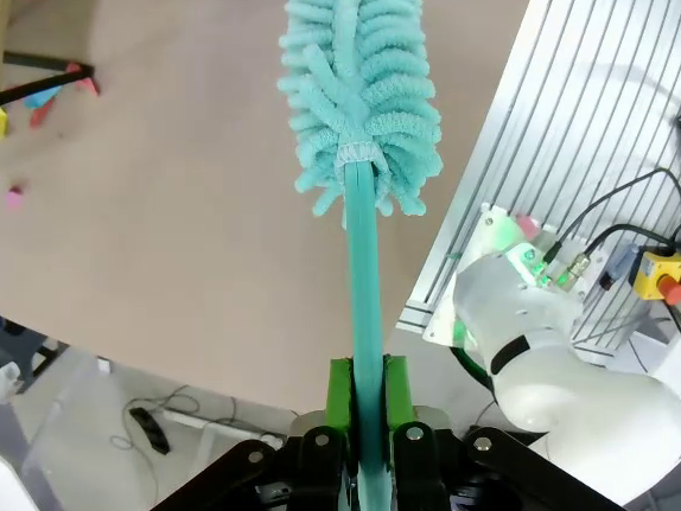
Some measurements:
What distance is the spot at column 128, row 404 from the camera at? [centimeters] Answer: 191.6 centimeters.
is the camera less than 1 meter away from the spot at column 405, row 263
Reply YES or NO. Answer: YES
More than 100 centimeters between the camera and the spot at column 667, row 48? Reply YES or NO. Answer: NO
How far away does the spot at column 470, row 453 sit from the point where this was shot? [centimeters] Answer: 9.3 centimeters, roughly.
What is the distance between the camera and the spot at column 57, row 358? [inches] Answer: The camera is 71.8 inches from the spot at column 57, row 358.
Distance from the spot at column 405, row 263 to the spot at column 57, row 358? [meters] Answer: Close to 2.096 meters.
